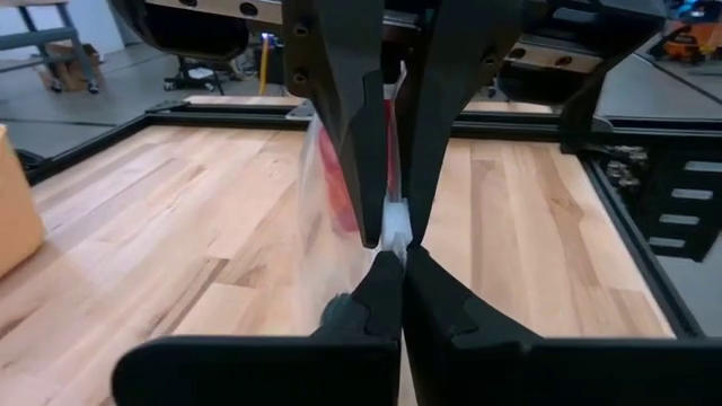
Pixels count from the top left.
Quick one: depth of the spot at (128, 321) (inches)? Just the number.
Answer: 11.6
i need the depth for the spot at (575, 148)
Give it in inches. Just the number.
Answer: 20.0
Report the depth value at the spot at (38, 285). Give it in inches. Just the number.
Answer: 13.2
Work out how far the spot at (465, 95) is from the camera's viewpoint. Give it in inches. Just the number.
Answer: 5.0
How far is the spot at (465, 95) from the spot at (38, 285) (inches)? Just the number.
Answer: 16.2
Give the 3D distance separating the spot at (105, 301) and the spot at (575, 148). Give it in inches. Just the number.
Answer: 22.8
